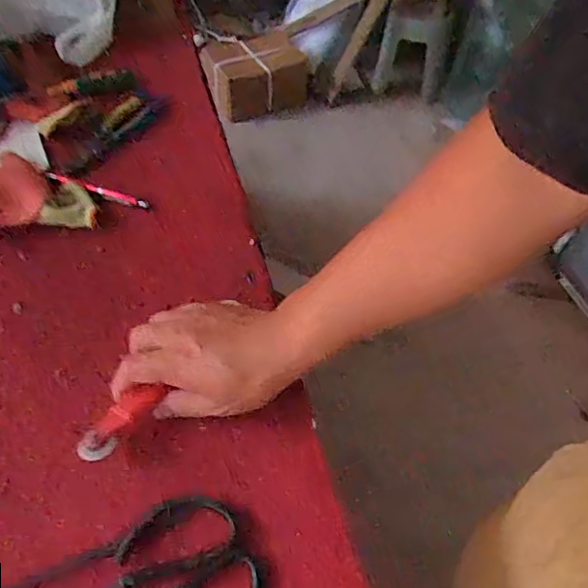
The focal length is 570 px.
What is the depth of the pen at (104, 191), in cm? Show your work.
Opposite edges: (45, 175), (151, 207)
Physical span across the line of sight: about 13.8 cm
Apparent span = sqrt((151 - 45)^2 + (207 - 175)^2) = 111 px
Depth = focal length * physical span / apparent span = 570 * 13.8 / 111 = 70.9 cm
